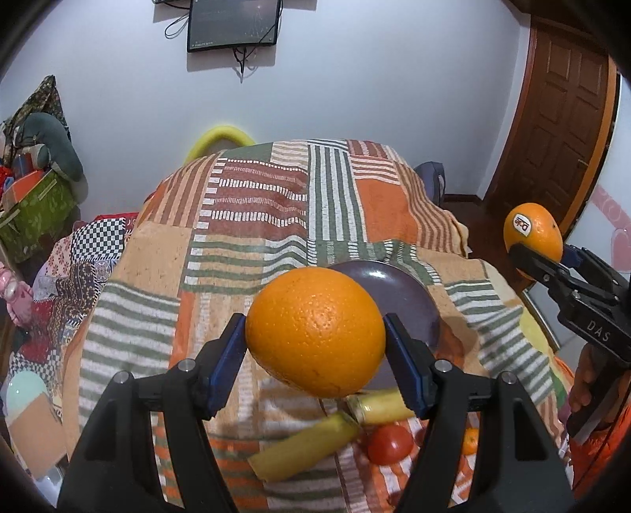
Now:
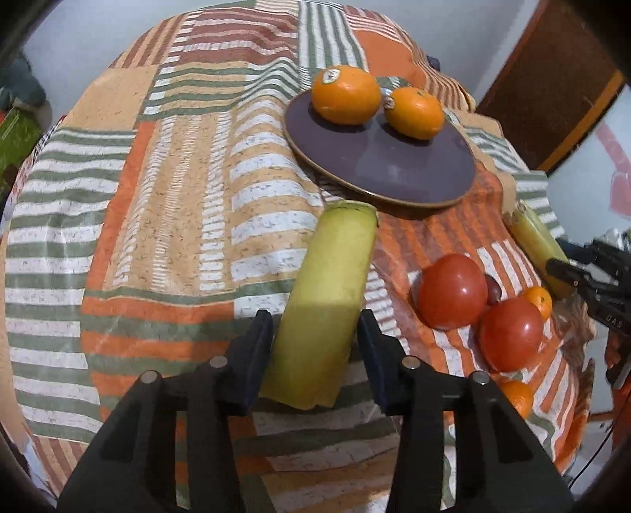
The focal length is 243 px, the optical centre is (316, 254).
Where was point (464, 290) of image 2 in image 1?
[394, 448]
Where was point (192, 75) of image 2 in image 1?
[220, 251]
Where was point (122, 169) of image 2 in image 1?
[174, 335]
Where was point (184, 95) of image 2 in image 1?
[216, 272]
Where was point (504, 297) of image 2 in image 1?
hidden
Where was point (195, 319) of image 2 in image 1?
[235, 448]
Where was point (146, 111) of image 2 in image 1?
[186, 281]
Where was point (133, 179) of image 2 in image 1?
[183, 345]
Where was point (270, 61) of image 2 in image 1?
[283, 238]
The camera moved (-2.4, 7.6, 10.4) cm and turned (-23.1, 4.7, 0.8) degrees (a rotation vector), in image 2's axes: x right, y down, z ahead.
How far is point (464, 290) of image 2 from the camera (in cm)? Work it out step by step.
In image 1: (394, 448)
Lens distortion: too large to triangulate
Depth by eye ≈ 11.3 cm
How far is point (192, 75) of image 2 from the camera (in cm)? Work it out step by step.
In image 1: (220, 251)
Lens distortion: too large to triangulate
Depth by eye ≈ 20.2 cm
